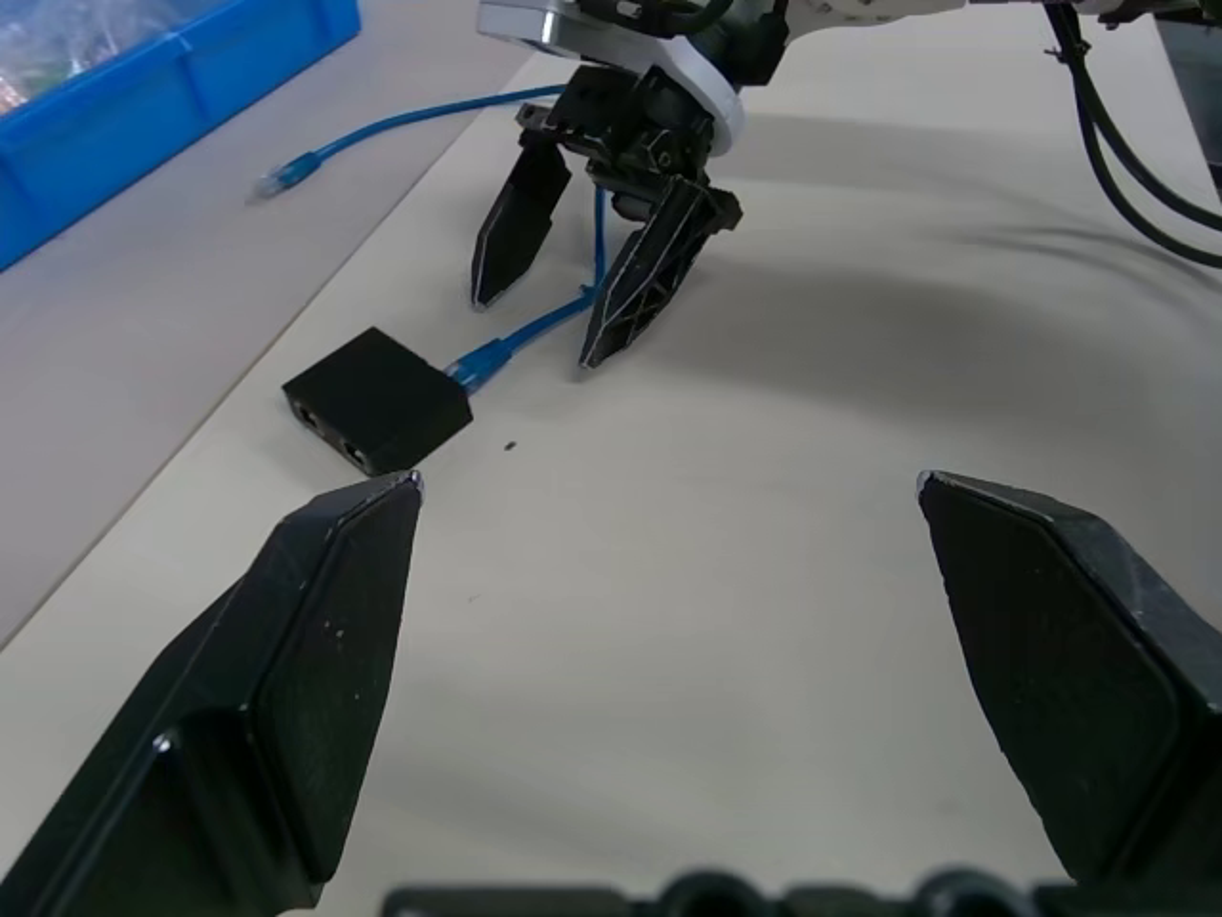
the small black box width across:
0.048 m
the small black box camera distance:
0.272 m
